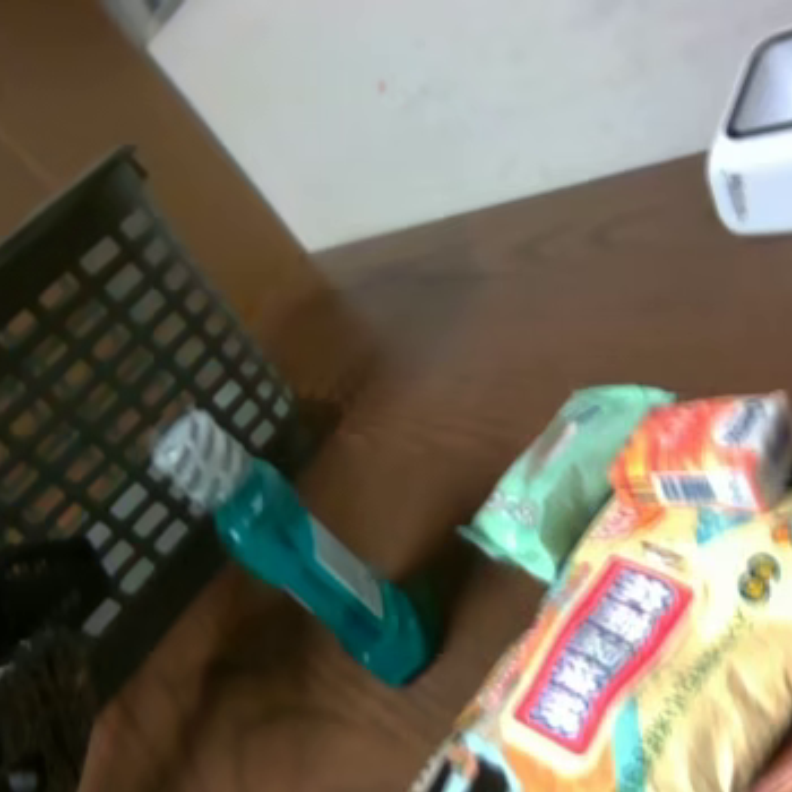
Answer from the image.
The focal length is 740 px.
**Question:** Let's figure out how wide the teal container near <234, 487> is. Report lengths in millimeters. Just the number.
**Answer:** 34

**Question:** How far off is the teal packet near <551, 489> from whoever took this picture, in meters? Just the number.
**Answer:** 0.365

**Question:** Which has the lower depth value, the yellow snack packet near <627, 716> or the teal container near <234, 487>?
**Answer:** yellow snack packet

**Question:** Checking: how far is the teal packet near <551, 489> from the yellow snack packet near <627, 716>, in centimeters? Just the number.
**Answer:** 12.8

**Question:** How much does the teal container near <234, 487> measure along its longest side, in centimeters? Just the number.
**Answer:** 17.4

